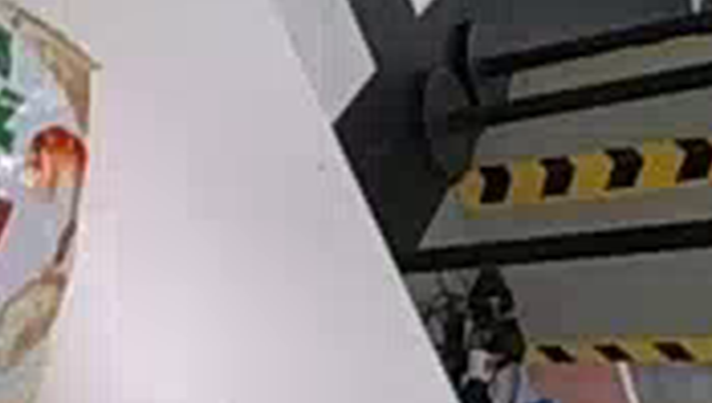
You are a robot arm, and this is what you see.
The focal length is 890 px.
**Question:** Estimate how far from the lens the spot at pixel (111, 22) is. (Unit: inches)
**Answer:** Around 18.7in.

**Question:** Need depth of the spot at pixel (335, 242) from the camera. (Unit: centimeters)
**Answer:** Around 63.0cm.

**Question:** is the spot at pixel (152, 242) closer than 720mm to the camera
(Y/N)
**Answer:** Y.

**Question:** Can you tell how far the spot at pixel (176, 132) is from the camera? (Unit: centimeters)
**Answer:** Around 50.6cm.

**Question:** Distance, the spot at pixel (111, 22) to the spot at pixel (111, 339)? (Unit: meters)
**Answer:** Around 0.166m.

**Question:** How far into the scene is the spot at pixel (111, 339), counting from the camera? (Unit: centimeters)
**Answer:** Around 44.8cm.

